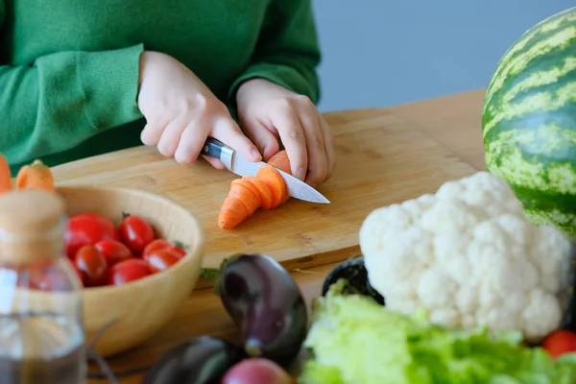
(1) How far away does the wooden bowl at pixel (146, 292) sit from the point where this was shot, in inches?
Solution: The depth is 38.4 in.
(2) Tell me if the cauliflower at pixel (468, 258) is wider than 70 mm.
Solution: yes
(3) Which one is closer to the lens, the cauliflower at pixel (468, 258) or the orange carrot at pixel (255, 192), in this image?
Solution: the cauliflower
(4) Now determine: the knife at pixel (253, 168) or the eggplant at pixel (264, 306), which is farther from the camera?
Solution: The knife is more distant.
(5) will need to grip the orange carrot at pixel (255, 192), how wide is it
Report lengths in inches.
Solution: 1.6 in wide.
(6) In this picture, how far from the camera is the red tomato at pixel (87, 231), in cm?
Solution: I'd estimate 106.8 cm.
